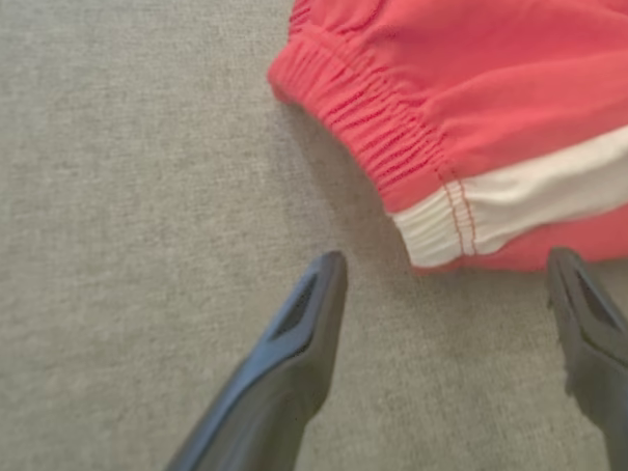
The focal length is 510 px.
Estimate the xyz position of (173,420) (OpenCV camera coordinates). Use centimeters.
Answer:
(-3.1, 4.2, 12.7)

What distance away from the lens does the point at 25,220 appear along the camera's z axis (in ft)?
0.489

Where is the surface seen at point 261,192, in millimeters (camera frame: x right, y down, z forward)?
(-14, -13, 156)

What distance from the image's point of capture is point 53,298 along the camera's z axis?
0.139 metres

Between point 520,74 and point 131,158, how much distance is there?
11.1cm

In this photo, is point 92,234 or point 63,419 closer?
point 63,419

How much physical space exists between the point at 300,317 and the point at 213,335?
51 millimetres

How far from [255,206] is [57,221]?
49 millimetres

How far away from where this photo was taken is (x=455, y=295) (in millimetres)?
143

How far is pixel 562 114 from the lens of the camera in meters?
0.114

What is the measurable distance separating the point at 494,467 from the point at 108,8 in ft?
0.630

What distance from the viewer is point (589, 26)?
132 mm

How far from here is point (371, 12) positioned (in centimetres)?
12.1

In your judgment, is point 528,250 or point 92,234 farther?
point 92,234

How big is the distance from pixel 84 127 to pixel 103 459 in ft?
0.303

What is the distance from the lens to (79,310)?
13.8 centimetres

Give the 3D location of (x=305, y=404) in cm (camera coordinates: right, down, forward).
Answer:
(-0.1, 2.7, 8.4)

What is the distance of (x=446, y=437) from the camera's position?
0.417ft

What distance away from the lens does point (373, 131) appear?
114 mm
